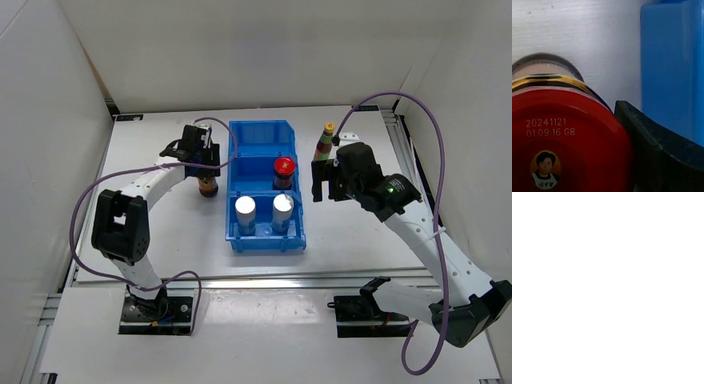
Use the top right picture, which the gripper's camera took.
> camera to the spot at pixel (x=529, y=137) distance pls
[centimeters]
9.8 cm
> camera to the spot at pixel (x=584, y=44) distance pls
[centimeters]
23.3 cm
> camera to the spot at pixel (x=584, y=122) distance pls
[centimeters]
10.1 cm
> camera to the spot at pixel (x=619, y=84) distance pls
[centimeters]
25.0 cm
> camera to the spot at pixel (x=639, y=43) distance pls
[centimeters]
24.4 cm
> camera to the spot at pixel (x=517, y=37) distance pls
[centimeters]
21.8 cm
